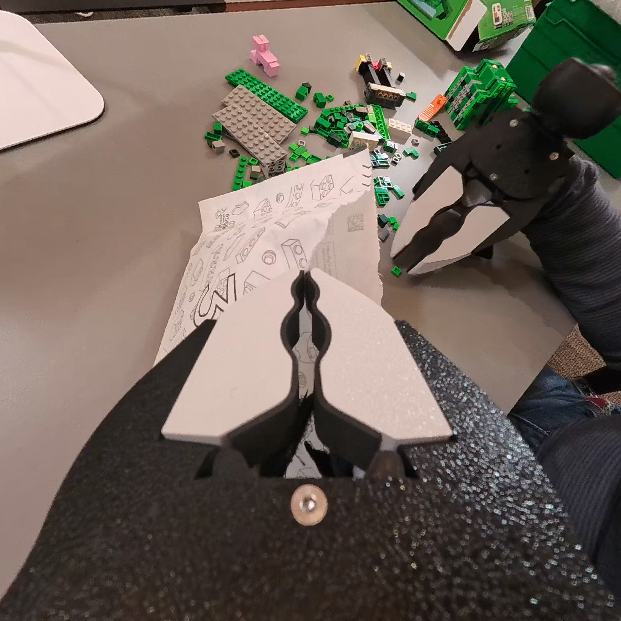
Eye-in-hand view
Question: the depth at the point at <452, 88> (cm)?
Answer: 42.7 cm

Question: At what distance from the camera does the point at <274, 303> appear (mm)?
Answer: 103 mm

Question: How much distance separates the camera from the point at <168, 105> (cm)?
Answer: 30.1 cm

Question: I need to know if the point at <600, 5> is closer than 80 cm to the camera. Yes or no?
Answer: yes

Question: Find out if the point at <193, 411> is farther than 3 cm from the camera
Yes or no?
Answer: yes

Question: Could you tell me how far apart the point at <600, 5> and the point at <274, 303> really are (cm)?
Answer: 65.6 cm

